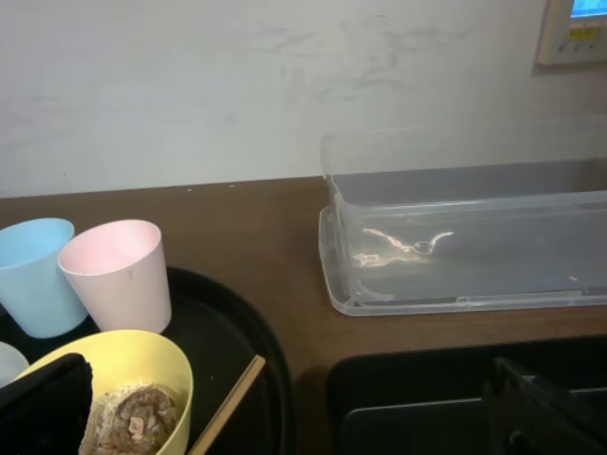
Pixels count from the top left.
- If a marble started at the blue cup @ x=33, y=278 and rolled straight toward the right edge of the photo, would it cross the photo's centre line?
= yes
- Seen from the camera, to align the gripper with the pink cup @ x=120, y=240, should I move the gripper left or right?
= left
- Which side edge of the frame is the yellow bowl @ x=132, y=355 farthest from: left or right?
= right
